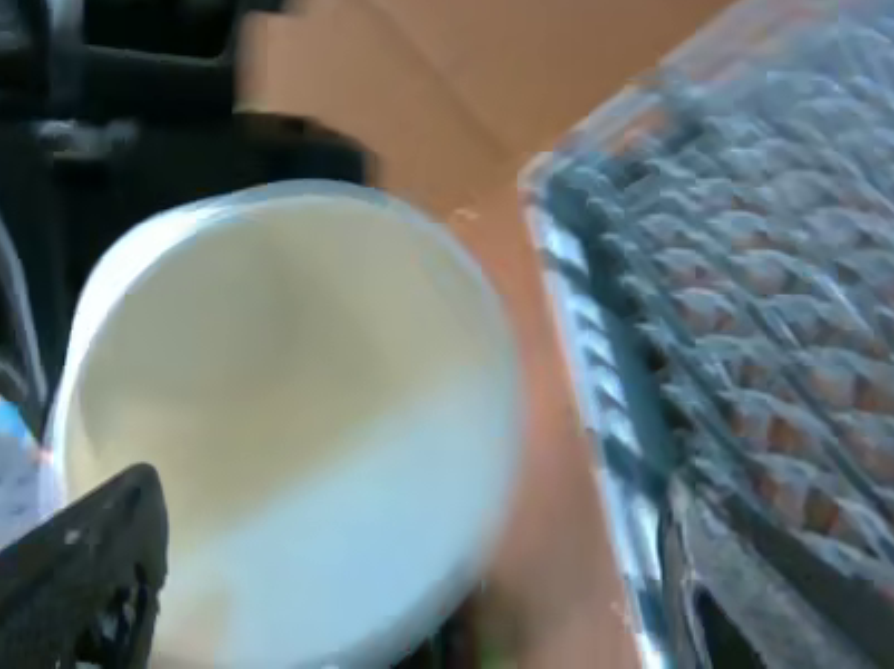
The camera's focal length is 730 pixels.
**how much left or right till im lined up with the rack located at (879, 380)
No need to be exact.**
28cm right

**How big is the sideways gap from the hand to the cup located at (288, 427), and which way? No need to be exact.**
2cm left

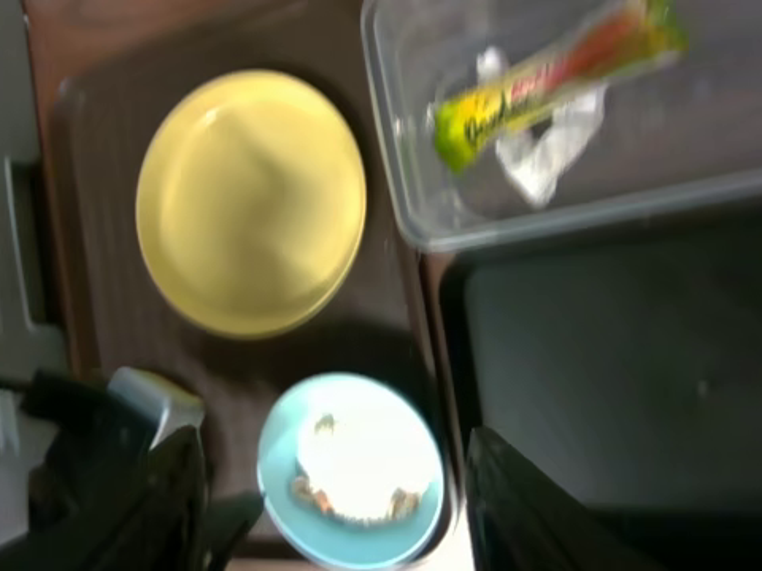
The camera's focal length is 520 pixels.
**how much left or right till im lined up with the wrapper located at (556, 72)
No need to be exact.**
12cm right

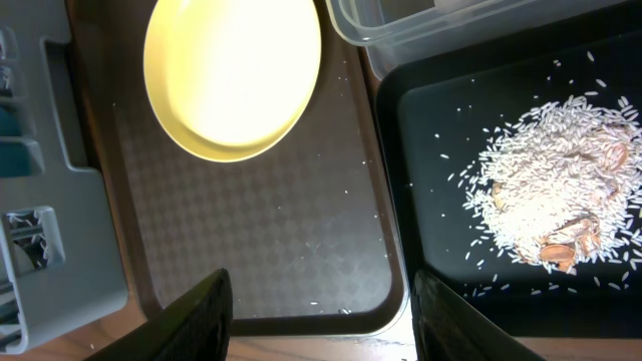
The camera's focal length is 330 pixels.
**how much left or right till im lined up with the shallow black rectangular plastic tray located at (440, 130)
No need to be exact.**
9cm right

